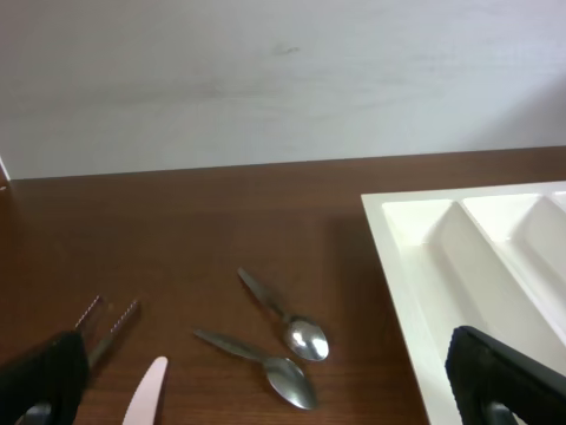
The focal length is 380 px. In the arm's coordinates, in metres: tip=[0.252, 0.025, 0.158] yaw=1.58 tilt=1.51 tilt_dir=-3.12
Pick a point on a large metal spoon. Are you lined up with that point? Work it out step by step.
Large metal spoon: pixel (290, 384)
Spot straight below the gripper: below the image
Error right in the image ~ -0.002 m
Error up in the image ~ 0.107 m
Image right, in the arm's axes = (cos(yaw), sin(yaw)) = (cos(1.58), sin(1.58)) = (-0.009, 1.000)
Image up, in the arm's axes = (-sin(yaw), cos(yaw)) = (-1.000, -0.009)
Move = error right * image right + error up * image up = -0.002 * (-0.009, 1.000) + 0.107 * (-1.000, -0.009) = (-0.107, -0.003) m
New position = tip + move = (0.252, 0.025) + (-0.107, -0.003) = (0.145, 0.022) m
Distance to move = sqrt((-0.107)**2 + (-0.003)**2) = 0.107 m
Lined up (within 0.02 m)? 0.107 >= 0.02, so no
